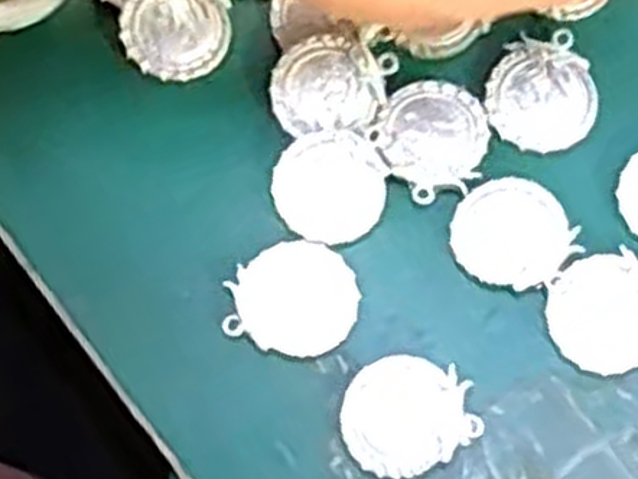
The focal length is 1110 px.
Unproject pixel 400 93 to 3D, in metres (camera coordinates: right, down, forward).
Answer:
(0.020, -0.037, 0.279)

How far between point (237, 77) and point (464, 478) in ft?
0.38

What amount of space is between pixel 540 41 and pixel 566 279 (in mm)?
62

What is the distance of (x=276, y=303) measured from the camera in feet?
0.88

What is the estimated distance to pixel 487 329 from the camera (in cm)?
26.5

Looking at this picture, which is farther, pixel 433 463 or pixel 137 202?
pixel 137 202

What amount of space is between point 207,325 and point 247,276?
0.01m

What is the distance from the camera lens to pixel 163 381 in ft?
0.88

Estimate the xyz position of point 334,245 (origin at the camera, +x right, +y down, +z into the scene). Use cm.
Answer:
(0.4, 0.2, 27.1)

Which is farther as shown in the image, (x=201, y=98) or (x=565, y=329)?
(x=201, y=98)

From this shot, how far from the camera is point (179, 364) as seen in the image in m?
0.27

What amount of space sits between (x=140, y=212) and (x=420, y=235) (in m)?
0.07

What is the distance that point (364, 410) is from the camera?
25.8 cm

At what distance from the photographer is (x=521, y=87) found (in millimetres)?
278

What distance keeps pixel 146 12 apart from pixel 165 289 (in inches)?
2.80

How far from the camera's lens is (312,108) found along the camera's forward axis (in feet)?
0.91

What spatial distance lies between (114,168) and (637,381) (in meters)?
0.14

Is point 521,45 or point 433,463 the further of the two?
point 521,45

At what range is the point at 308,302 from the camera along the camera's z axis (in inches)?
10.55

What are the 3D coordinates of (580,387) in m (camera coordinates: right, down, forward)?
(0.062, 0.035, 0.259)

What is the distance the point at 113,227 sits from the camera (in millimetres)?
279
